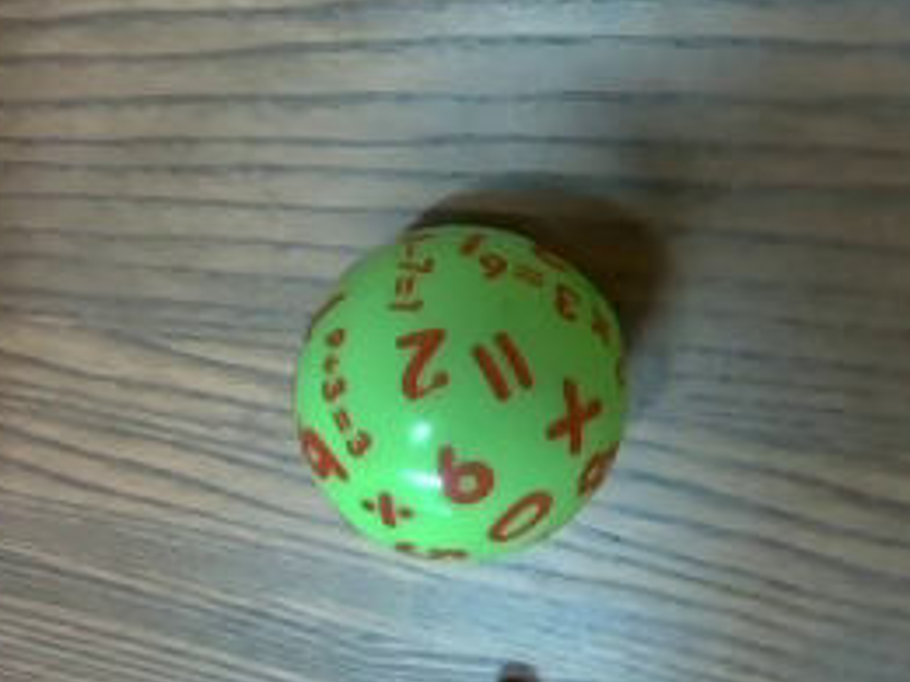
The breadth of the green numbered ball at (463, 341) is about 6.1 centimeters.
